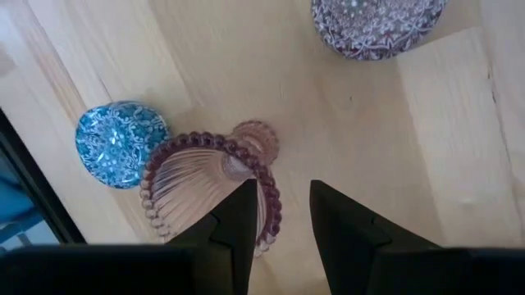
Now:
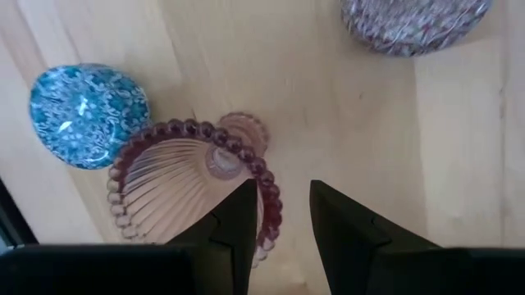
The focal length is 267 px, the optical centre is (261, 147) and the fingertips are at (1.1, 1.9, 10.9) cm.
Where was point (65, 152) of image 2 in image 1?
[105, 176]
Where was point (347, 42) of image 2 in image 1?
[329, 51]
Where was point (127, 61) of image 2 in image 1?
[148, 94]
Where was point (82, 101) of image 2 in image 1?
[113, 133]
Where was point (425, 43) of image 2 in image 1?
[390, 46]
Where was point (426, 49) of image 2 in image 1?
[393, 52]
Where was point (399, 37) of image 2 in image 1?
[364, 45]
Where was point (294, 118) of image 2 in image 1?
[296, 122]
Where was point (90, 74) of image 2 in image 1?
[117, 111]
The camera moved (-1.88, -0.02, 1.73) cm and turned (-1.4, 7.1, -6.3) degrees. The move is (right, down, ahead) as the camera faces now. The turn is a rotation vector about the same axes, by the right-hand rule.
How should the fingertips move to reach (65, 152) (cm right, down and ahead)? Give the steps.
In image 1: (105, 176)
Lens distortion: small
Corrected for the turn = (105, 176) rotated by (1.4, -7.1, 6.3) degrees = (55, 151)
Shift in x = 55 - 65 = -10 px
Pixels from centre = 55 - 261 = -206 px
Depth = (focal length × move right - pixels from centre × move ahead) / shift = (267 × (-1.88) - (-206) × 1.73) / (-10) = (-501.96 - (-356.38)) / (-10) = -145.58 / (-10) = 14.6 cm
Right of the camera ≈ -10.9 cm
Down from the camera ≈ 0.3 cm
From the fingertips = (right, down, depth) - fingertips = (-10.9, 0.3, 14.6) - (1.1, 1.9, 10.9) = (-12.0, -1.6, 3.7) cm
Is that point where the fingertips would close? no
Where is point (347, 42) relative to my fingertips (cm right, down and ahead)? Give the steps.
In image 1: (329, 51)
Lens distortion: small
Corrected for the turn = (329, 51) rotated by (1.4, -7.1, 6.3) degrees = (305, 52)
Shift in x = 305 - 347 = -42 px
Pixels from centre = 305 - 261 = 44 px
Depth = (focal length × move right - pixels from centre × move ahead) / shift = (267 × (-1.88) - 44 × 1.73) / (-42) = (-501.96 - 76.12) / (-42) = -578.08 / (-42) = 13.8 cm
Right of the camera = (x - centre x) × depth / focal length = (347 - 261) × 13.8 / 267 = 4.4 cm
Down from the camera = (y - centre y) × depth / focal length = (42 - 147) × 13.8 / 267 = -5.4 cm
From the fingertips = (right, down, depth) - fingertips = (4.4, -5.4, 13.8) - (1.1, 1.9, 10.9) = (3.3, -7.3, 2.9) cm
Is that point where the fingertips would close? no
